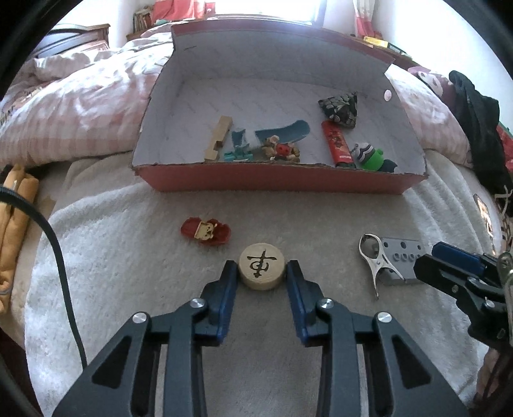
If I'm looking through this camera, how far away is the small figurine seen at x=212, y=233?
0.131 metres.
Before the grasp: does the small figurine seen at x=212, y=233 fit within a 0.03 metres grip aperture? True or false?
True.
